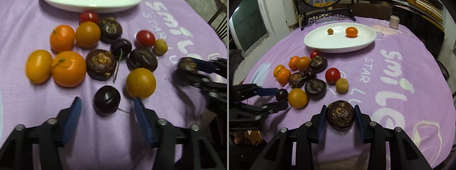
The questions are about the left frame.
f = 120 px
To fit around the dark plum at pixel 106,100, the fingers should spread 0.026 m.
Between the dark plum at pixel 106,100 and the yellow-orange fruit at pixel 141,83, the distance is 0.041 m.
